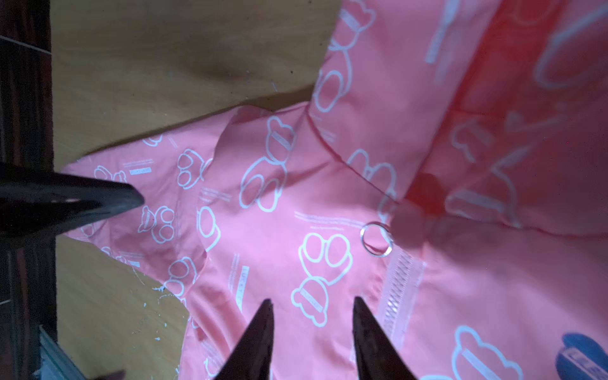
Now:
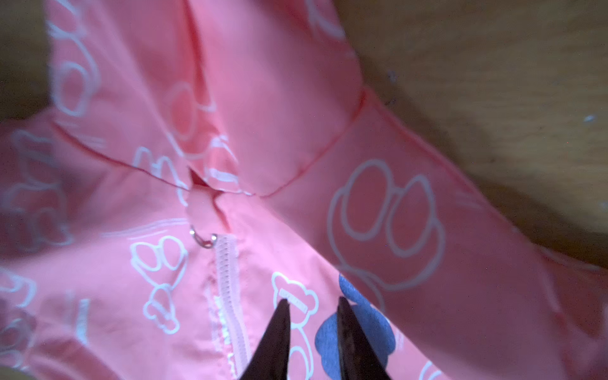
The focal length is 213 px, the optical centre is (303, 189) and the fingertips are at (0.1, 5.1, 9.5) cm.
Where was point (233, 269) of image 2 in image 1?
[408, 296]
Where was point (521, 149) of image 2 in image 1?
out of view
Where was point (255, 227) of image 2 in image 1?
[464, 265]
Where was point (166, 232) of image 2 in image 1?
[341, 230]
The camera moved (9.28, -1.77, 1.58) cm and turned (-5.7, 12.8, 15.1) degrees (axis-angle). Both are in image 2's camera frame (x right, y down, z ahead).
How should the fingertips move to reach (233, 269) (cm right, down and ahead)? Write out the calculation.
In image 1: (408, 296)
Lens distortion: small
With the camera's turn undone = (408, 296) rotated by (5.7, -12.8, -15.1) degrees = (370, 242)
Disparity in x = 370 - 233 = 137 px
Pixels from centre = 370 - 303 = 67 px
Depth = (focal length * move right - pixels from centre * move ahead) / disparity = (213 * 9.28 - 67 * 1.58) / 137 = (1976.64 - 105.86) / 137 = 1870.78 / 137 = 13.7 cm
Right of the camera ≈ -4.5 cm
Down from the camera ≈ 4.7 cm
Offset = (right, down, depth) - fingertips = (-4.5, 4.7, 13.7) - (0.1, 5.1, 9.5) = (-4.6, -0.4, 4.2) cm
Between the fingers? no
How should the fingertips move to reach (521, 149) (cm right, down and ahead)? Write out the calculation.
In image 1: out of view, so can't triangulate
Depth ≈ 10.6 cm
Right of the camera ≈ 10.9 cm
Down from the camera ≈ -1.8 cm
Offset = (right, down, depth) - fingertips = (10.9, -1.8, 10.6) - (0.1, 5.1, 9.5) = (10.8, -6.9, 1.1) cm
Between the fingers? no
